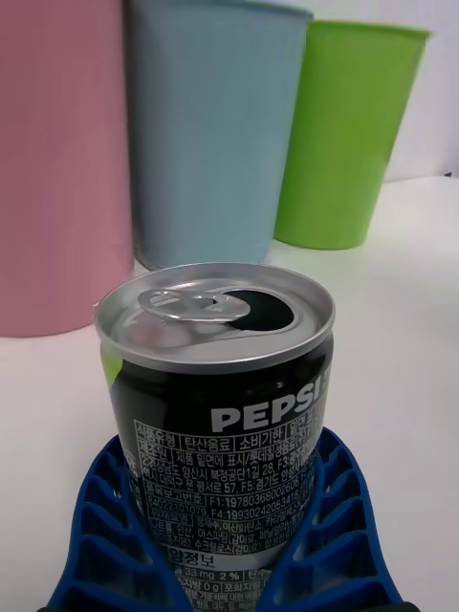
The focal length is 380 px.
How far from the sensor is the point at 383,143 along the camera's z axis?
39.9 centimetres

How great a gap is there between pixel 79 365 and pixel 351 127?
339 millimetres

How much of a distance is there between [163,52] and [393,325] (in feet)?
0.921

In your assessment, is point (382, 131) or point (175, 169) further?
point (382, 131)

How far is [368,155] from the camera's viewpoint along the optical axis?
39.7cm

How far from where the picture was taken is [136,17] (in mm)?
260

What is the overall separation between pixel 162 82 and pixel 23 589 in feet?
1.011

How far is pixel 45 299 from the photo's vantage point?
0.887 feet

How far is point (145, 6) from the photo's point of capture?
0.253 metres

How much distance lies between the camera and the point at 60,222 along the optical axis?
248mm

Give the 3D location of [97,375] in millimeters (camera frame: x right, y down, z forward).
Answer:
(-90, 46, 258)

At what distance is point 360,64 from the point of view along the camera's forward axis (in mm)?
346

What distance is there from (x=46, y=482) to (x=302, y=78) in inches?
15.47

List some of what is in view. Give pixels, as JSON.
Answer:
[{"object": "aluminum can", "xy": [222, 420]}]

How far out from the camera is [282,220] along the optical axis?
0.443 m

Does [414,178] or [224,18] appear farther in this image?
[414,178]

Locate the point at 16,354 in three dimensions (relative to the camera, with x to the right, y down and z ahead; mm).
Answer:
(-152, 33, 269)

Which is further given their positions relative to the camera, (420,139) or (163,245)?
(420,139)
